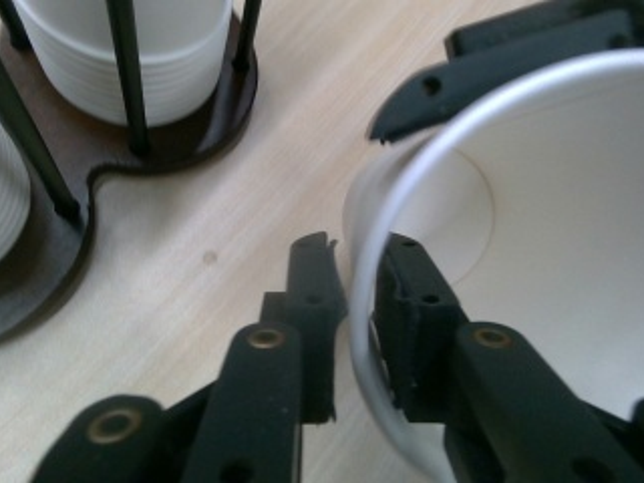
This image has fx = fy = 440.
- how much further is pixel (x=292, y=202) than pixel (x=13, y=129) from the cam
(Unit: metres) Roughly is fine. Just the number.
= 0.10
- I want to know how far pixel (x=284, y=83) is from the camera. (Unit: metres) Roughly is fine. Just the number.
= 0.22
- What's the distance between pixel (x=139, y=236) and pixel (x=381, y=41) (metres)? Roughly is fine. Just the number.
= 0.17
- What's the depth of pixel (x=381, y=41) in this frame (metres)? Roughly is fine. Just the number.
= 0.25
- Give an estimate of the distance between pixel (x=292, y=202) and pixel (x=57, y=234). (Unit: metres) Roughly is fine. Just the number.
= 0.10
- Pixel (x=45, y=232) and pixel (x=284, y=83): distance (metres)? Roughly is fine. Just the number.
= 0.13
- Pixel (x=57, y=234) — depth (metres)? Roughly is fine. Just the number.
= 0.16
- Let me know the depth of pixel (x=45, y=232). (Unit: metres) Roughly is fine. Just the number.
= 0.16
